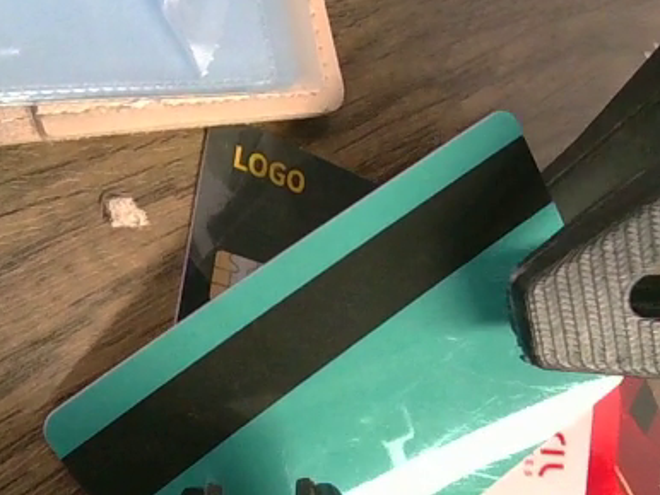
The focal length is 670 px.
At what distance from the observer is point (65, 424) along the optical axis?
0.085 metres

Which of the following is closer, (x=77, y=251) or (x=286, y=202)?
(x=77, y=251)

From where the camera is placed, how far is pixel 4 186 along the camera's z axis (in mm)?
85

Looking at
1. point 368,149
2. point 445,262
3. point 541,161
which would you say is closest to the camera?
point 445,262

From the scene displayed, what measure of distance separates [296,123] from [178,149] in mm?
25

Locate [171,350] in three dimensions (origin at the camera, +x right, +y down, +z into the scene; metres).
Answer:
(-0.022, 0.014, 0.090)

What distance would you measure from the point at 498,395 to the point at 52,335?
0.224ft

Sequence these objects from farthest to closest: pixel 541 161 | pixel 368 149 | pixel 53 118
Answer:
pixel 541 161 > pixel 368 149 > pixel 53 118

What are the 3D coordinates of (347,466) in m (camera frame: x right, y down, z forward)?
(0.003, 0.032, 0.098)

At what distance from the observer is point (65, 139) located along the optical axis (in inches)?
3.59

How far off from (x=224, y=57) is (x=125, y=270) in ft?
0.116

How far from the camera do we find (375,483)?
9.9 centimetres

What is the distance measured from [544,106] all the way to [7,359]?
146mm

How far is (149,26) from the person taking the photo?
9.2 cm

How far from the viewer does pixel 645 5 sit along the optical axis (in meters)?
0.231

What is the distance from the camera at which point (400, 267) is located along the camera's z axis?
10.4 cm

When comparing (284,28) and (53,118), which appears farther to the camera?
(284,28)

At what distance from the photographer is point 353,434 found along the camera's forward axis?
0.098 m

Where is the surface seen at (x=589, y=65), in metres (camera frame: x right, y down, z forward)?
(0.072, -0.051, 0.200)

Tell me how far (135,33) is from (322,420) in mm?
61

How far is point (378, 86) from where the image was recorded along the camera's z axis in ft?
0.452
